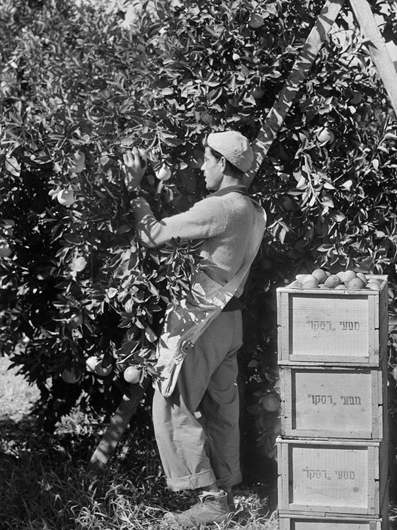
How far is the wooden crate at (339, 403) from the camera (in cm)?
318.9
